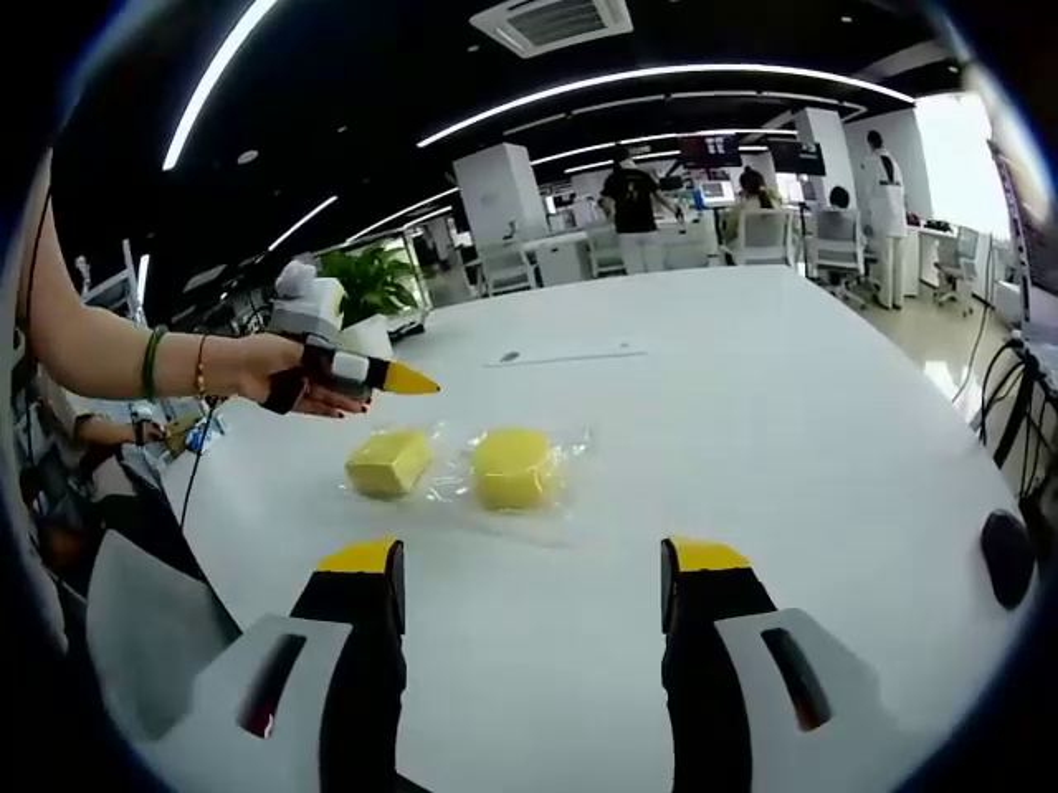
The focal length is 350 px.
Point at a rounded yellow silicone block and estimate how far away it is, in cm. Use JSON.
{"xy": [516, 471], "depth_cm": 29.5}
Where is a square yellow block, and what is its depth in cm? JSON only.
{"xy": [387, 463], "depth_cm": 34.9}
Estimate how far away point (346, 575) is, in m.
0.078
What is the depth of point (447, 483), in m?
0.362
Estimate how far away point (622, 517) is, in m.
0.262
